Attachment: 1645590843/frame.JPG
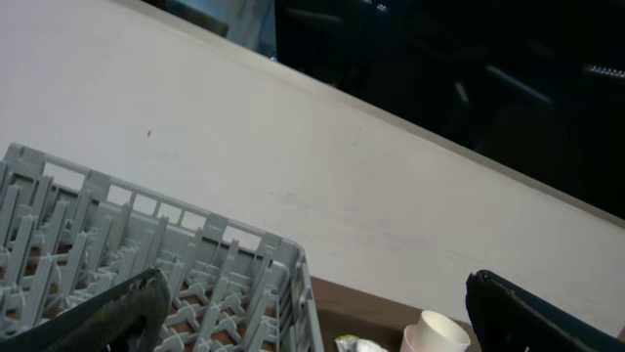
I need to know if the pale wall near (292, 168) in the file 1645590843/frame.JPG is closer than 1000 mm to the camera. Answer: Yes
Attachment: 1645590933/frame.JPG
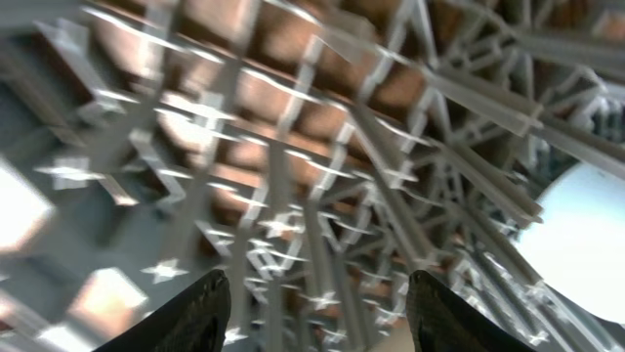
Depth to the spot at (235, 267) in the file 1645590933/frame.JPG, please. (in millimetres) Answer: 202
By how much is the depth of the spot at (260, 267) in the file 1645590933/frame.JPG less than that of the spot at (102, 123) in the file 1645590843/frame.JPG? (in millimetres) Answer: 313
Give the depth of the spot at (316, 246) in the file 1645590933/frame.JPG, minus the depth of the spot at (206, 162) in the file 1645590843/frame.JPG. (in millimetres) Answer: -405
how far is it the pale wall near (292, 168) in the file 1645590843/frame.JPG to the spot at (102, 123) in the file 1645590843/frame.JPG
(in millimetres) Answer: 351
